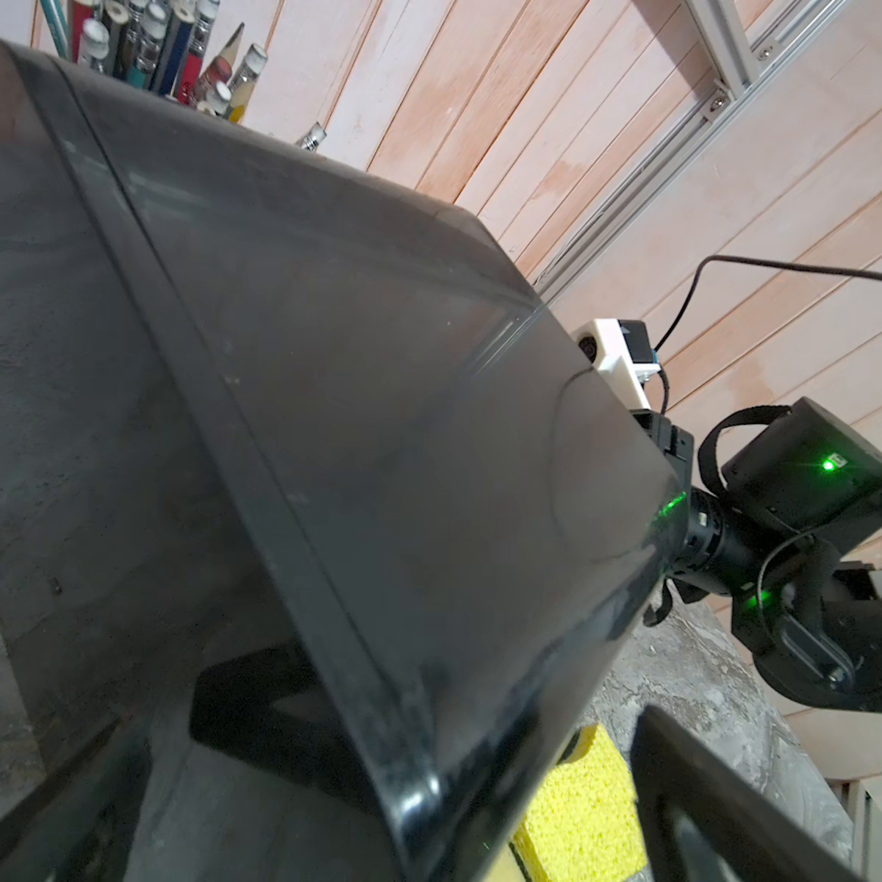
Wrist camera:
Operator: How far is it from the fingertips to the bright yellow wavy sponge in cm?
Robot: Distance is 26.2 centimeters.
